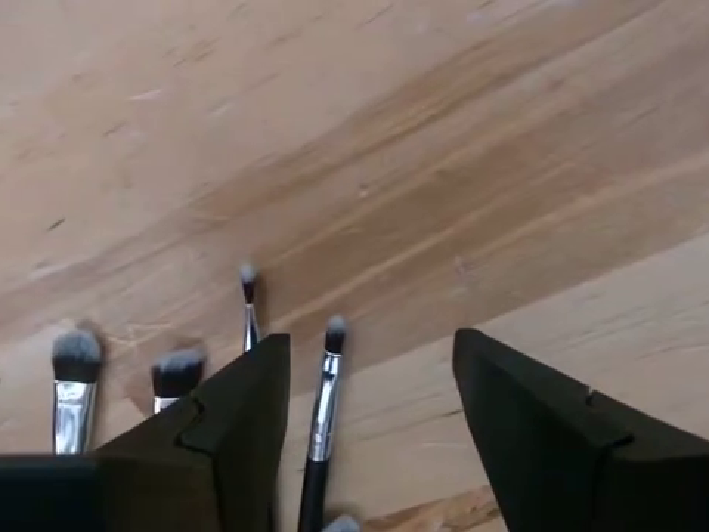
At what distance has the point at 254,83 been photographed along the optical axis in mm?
79

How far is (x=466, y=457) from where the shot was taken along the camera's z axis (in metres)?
0.10

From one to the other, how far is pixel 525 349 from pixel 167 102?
0.08 metres

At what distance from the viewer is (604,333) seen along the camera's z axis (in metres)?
0.09

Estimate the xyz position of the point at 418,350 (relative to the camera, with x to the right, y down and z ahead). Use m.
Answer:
(0.013, 0.017, 0.095)

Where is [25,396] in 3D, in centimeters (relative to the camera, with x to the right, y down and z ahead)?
(-7.0, 2.8, 9.9)

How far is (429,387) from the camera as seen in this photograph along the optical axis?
0.322ft

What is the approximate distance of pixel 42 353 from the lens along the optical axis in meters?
0.10

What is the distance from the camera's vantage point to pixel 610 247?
0.09 m

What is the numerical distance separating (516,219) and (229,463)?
0.06 meters

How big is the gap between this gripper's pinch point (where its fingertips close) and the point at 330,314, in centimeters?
2.2

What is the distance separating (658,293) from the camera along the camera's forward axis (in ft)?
0.29

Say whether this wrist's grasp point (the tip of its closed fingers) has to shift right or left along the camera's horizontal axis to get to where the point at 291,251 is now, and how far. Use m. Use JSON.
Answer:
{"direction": "left", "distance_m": 0.018}

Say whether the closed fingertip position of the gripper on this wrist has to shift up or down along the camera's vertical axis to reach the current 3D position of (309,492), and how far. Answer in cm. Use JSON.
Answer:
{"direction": "down", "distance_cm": 3.3}

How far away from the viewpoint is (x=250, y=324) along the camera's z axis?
0.308 ft

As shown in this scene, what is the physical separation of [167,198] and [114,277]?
1.8cm

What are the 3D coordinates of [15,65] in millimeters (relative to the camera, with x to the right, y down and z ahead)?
(-59, -35, 80)

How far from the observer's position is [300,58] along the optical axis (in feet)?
0.25

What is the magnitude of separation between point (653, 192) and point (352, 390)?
0.07 metres

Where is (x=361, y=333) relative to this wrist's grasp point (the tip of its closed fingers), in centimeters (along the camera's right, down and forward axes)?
(-0.5, -0.5, -1.5)

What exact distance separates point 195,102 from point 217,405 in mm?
50

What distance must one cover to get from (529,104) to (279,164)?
0.139 ft
